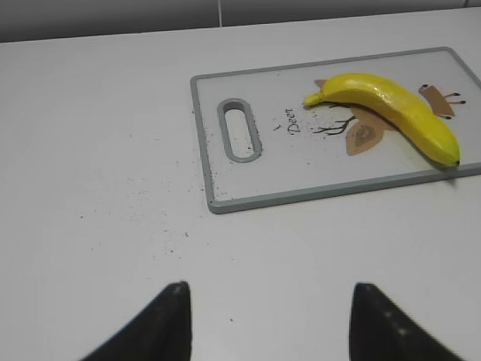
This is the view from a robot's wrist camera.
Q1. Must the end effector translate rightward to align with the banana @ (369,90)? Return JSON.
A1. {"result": true}

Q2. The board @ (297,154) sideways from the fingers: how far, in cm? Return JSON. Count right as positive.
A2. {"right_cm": 3.3}

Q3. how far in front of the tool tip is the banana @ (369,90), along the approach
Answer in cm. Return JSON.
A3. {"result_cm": 40.3}

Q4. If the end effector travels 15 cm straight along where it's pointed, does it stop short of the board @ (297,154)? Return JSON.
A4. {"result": true}

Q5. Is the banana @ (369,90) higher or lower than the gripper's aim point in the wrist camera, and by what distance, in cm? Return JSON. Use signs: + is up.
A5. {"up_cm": 1.5}

